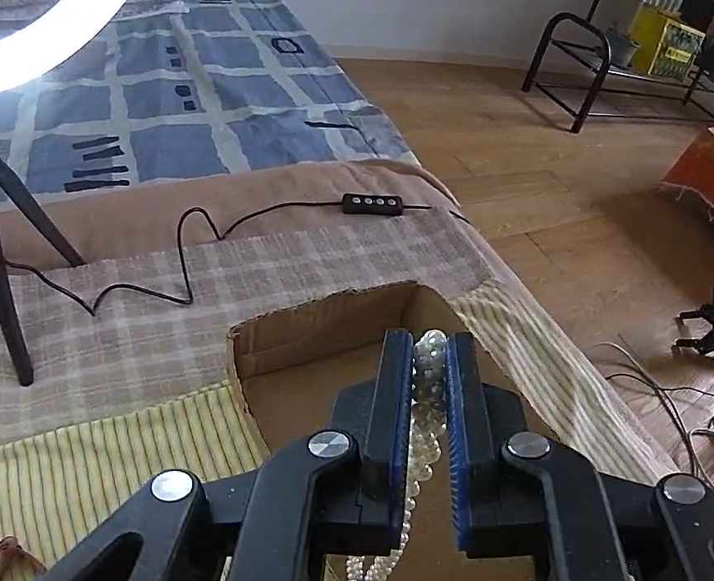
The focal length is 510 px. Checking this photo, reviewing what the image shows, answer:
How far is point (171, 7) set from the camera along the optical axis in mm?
926

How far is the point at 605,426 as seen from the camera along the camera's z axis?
40.5cm

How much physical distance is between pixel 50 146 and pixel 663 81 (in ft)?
7.236

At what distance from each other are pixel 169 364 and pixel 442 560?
247mm

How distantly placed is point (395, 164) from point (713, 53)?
212.4cm

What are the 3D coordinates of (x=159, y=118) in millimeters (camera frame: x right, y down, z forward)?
(-280, -226, 636)

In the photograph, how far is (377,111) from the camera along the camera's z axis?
76.0 centimetres

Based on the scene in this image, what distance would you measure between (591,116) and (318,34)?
44.36 inches

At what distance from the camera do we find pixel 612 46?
1590mm

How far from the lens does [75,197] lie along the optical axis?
0.476 meters

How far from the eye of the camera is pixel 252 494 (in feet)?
0.241

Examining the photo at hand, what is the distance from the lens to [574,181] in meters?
1.384

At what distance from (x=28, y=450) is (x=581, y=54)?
6.449 feet

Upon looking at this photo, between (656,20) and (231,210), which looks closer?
(231,210)

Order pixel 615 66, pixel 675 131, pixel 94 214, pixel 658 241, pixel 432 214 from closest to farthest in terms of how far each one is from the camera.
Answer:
1. pixel 94 214
2. pixel 432 214
3. pixel 658 241
4. pixel 615 66
5. pixel 675 131

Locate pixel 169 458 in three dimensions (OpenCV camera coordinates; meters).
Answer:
(-0.133, 0.120, 0.326)

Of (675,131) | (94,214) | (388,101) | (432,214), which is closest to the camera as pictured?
(94,214)

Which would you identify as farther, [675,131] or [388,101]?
[675,131]

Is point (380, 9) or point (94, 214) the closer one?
point (94, 214)

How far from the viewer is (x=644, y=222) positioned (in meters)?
1.309

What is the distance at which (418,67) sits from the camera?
1.740 metres

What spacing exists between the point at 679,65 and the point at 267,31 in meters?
1.825

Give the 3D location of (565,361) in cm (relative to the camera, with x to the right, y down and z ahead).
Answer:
(19.2, 7.1, 44.3)
